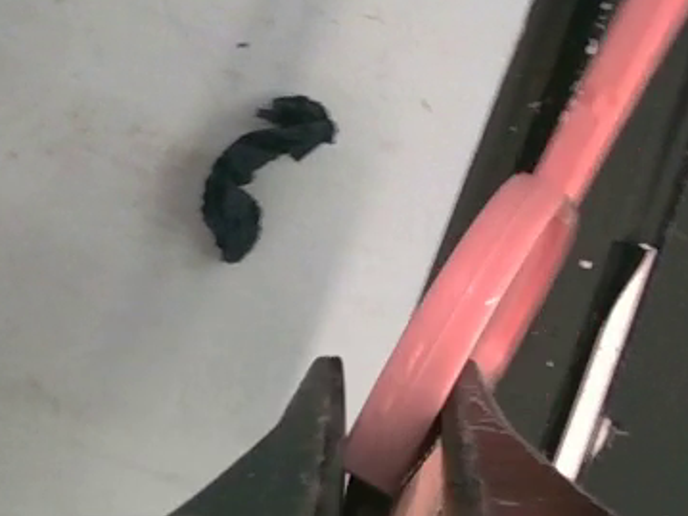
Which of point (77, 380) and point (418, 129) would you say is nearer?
point (77, 380)

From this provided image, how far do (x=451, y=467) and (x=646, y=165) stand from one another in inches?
11.15

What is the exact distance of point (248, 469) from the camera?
0.296ft

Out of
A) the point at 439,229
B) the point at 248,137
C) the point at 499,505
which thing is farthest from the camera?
the point at 439,229

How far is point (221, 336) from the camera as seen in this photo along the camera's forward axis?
1.029ft

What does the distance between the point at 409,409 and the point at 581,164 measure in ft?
0.215

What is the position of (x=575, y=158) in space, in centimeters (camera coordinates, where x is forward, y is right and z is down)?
(15.2, 4.4, -1.9)

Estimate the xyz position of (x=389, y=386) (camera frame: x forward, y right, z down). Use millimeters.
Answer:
(118, 7, 18)

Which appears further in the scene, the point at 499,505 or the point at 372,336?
the point at 372,336

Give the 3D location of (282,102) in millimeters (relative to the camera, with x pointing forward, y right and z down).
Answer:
(315, -22, -58)

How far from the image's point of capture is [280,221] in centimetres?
32.0

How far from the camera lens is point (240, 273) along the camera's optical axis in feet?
1.038

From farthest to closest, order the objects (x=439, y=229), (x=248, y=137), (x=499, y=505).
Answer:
(x=439, y=229) > (x=248, y=137) > (x=499, y=505)

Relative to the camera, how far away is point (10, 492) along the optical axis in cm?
30.0

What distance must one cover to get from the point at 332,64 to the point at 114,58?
8.2cm

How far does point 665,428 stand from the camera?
13.05 inches

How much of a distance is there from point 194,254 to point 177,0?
0.316 feet

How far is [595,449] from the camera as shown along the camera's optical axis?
327mm

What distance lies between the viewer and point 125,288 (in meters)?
0.310

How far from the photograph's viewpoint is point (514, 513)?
77mm

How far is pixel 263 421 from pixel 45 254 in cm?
10.0

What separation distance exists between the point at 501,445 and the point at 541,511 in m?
0.018

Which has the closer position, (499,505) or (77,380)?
(499,505)
